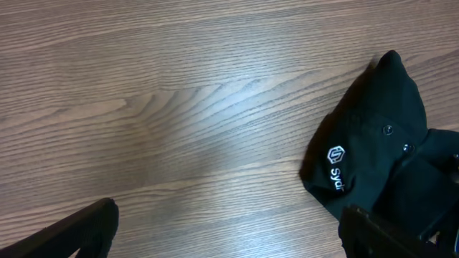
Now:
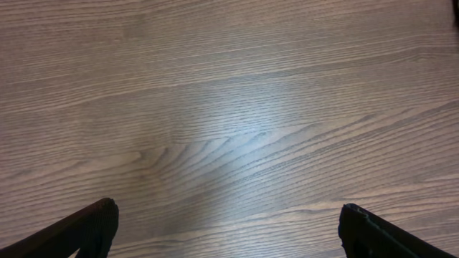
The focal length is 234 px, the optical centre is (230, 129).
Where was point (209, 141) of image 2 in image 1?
[199, 88]
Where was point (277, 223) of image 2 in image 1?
[270, 172]
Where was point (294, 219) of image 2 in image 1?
[287, 169]
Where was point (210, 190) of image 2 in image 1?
[201, 140]
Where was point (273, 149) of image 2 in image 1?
[268, 97]
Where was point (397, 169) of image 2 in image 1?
hidden
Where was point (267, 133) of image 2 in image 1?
[261, 80]
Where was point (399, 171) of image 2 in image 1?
hidden
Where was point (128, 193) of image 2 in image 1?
[115, 142]
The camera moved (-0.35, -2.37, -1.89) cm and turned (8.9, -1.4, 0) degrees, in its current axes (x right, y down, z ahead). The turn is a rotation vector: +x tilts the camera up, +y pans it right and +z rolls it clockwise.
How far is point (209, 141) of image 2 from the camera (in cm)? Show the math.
In image 1: (199, 88)
Lens distortion: small
Without the rotation = (199, 88) rotated by (-8.9, 1.4, 0) degrees = (205, 125)
Shift in y = 125 − 141 = -16 px
Pixels from centre = 125 − 129 = -4 px
Depth = (focal length × move down − pixels from centre × move ahead) / shift = (234 × (-2.37) − (-4) × (-1.89)) / (-16) = (-554.58 − 7.56) / (-16) = -562.14 / (-16) = 35.1 cm
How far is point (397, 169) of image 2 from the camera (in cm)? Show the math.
In image 1: hidden, so can't triangulate
Depth ≈ 37.3 cm
